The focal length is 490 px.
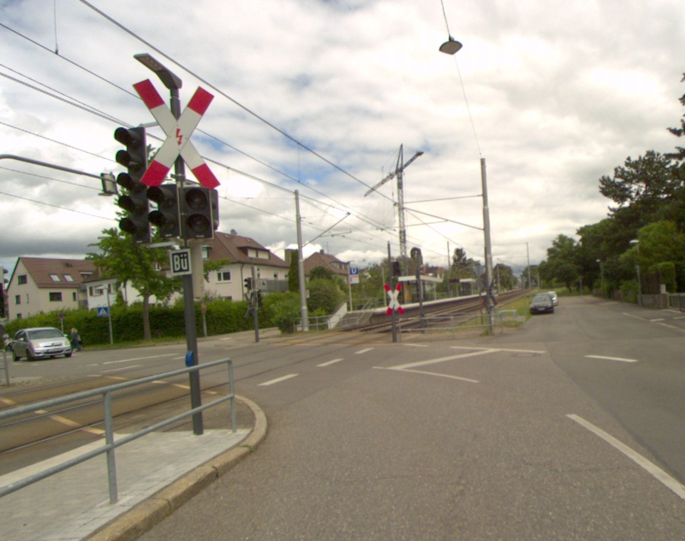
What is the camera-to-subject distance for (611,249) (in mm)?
47549

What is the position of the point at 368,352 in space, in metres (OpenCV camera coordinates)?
(1.01, 2.82, 16.91)

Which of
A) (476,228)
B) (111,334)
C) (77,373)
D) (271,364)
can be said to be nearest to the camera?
(271,364)

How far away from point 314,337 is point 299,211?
9.26 metres

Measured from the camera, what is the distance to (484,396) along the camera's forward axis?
26.1ft

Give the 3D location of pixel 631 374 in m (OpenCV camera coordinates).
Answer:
(5.74, 2.03, 8.72)

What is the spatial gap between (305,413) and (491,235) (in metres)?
21.1

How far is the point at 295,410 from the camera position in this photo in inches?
332

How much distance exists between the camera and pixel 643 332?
53.3 feet

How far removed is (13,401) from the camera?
12.2 m

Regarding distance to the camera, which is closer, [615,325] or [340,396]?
[340,396]

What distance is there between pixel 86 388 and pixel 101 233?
928 inches

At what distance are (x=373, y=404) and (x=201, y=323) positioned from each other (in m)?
35.1

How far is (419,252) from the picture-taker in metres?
23.6

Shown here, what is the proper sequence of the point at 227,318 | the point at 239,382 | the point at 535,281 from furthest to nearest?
1. the point at 535,281
2. the point at 227,318
3. the point at 239,382

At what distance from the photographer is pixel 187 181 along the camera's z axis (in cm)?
639

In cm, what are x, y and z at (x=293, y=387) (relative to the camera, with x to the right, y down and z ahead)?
(-94, 251, 1085)

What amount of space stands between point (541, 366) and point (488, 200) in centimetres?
1772

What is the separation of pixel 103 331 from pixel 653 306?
4017 centimetres

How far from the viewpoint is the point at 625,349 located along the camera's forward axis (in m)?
12.5

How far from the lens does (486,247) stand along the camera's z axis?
21554 mm

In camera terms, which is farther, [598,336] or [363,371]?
[598,336]

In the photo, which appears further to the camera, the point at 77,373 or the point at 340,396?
the point at 77,373
